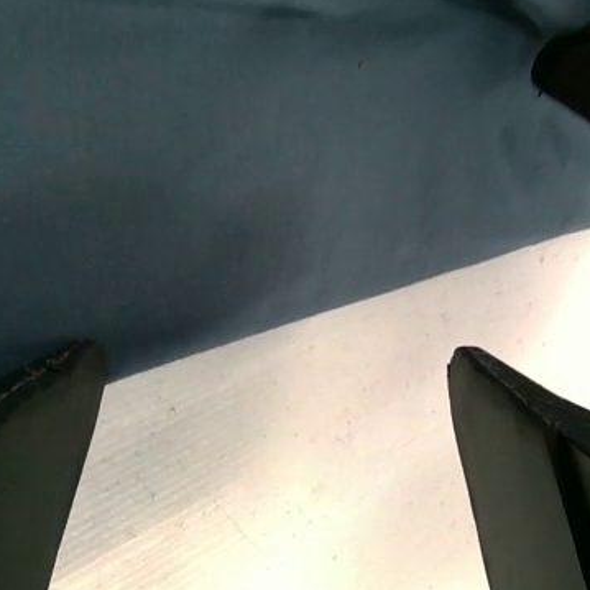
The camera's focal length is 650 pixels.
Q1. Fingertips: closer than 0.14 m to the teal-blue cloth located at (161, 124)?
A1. Yes

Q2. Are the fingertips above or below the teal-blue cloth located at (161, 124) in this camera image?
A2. Below

